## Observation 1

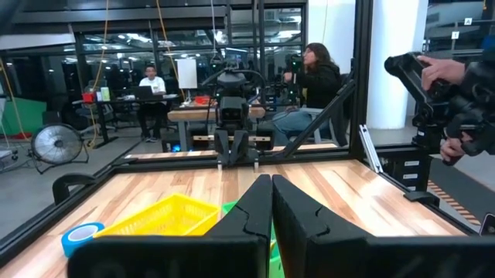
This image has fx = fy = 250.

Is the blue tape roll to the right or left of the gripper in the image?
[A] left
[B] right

[A]

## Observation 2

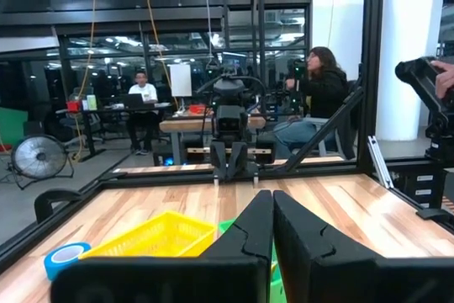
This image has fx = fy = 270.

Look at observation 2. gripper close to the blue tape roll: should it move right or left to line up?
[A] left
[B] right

[A]

